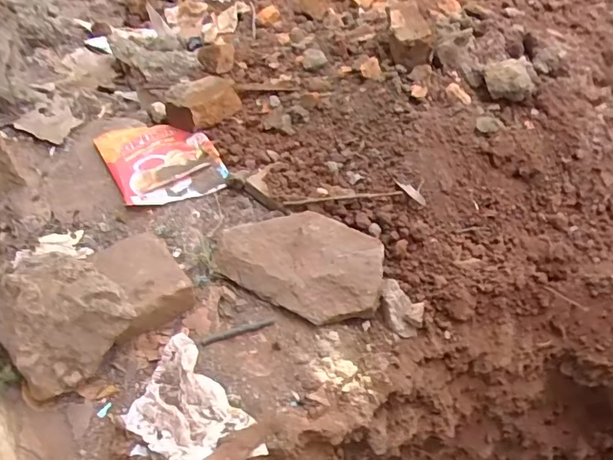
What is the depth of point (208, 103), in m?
0.859
